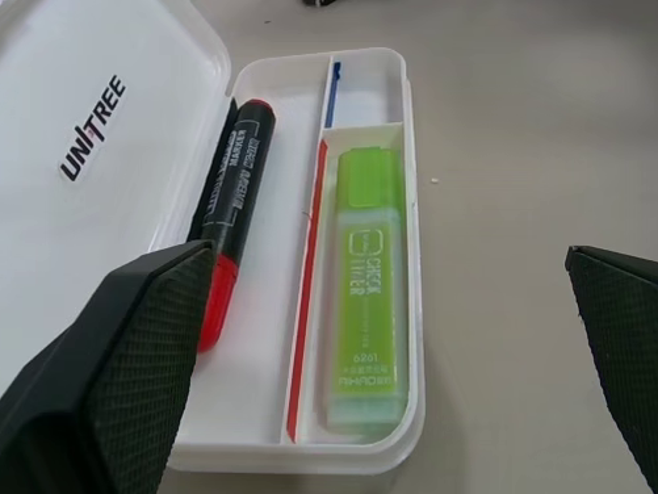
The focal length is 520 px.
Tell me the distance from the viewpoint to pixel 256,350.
It's about 179 mm away.

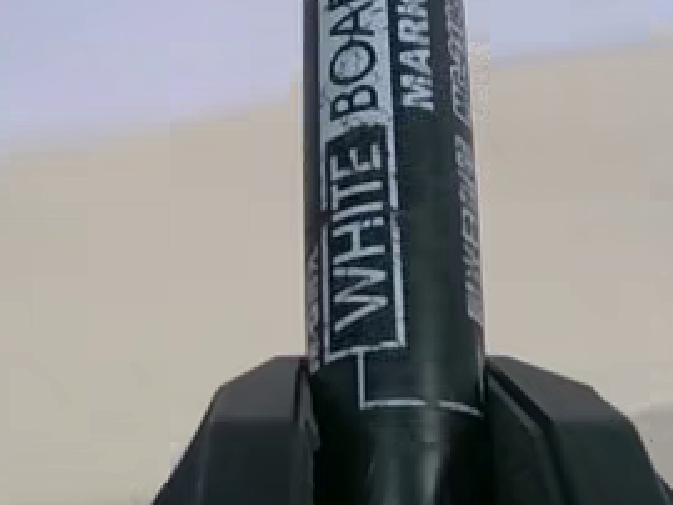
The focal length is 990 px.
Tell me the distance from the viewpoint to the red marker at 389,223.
It's about 92 mm away.

